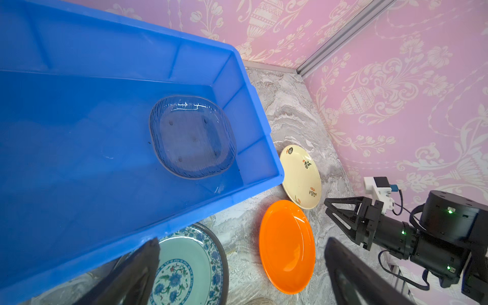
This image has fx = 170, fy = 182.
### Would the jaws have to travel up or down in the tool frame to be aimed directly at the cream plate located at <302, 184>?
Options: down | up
down

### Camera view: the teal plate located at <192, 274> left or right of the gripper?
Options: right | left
left

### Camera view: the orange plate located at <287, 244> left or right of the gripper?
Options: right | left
right

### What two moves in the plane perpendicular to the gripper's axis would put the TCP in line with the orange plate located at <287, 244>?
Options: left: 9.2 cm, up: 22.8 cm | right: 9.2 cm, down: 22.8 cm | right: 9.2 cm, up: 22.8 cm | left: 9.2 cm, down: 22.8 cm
right: 9.2 cm, down: 22.8 cm

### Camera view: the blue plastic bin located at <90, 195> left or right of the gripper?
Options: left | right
left

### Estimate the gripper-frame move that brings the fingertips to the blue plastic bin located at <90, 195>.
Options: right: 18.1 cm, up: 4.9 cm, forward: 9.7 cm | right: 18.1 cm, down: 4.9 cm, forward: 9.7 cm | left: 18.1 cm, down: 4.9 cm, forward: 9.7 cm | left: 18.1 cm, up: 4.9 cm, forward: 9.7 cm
left: 18.1 cm, down: 4.9 cm, forward: 9.7 cm

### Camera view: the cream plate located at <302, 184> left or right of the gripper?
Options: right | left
right

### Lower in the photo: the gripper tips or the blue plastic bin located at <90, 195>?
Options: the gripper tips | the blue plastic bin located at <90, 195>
the gripper tips

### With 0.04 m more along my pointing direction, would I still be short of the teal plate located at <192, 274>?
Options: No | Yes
Yes

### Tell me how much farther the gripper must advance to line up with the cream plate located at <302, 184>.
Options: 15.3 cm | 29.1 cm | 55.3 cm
29.1 cm

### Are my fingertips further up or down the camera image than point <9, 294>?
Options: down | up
up

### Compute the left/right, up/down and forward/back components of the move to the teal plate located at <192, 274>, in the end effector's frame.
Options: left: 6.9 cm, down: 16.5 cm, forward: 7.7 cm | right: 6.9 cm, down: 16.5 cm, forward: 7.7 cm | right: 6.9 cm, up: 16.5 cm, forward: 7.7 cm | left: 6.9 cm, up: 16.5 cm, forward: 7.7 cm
left: 6.9 cm, down: 16.5 cm, forward: 7.7 cm

